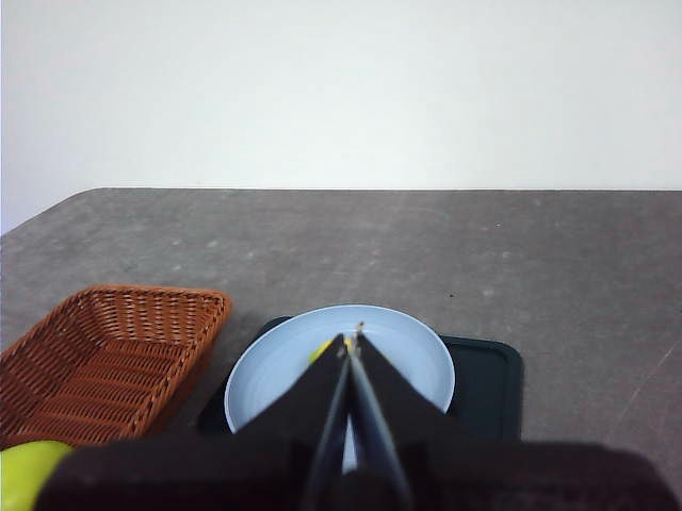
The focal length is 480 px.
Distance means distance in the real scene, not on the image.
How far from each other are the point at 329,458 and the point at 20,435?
44.9 cm

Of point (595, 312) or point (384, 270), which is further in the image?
point (384, 270)

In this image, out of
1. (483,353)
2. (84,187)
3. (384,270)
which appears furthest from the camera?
(84,187)

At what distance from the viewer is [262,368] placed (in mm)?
449

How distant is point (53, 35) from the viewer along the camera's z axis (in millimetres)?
826

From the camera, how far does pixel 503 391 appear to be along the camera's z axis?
1.345 ft

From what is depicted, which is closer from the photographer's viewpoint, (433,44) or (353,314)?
(353,314)

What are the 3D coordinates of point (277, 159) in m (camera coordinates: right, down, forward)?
(-0.125, -0.165, 0.832)

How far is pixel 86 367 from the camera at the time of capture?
1.622 ft

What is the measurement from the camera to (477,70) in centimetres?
67.0

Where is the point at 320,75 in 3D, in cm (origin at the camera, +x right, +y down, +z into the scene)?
(-4.5, -27.4, 73.6)

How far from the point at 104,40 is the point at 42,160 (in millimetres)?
324

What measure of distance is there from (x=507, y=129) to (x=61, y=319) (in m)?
0.61

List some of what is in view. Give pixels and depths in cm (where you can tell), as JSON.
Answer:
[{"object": "basket", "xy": [107, 358], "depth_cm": 50.4}, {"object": "tray", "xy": [485, 384], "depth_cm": 41.9}, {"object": "plate", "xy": [411, 358], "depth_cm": 44.5}, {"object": "lemon", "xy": [322, 350]}, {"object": "green apple", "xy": [27, 474], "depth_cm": 30.9}]

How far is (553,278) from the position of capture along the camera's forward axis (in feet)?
1.78

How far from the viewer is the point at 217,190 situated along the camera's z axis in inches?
35.16

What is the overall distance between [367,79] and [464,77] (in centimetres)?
14.1

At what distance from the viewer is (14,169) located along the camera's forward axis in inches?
39.94
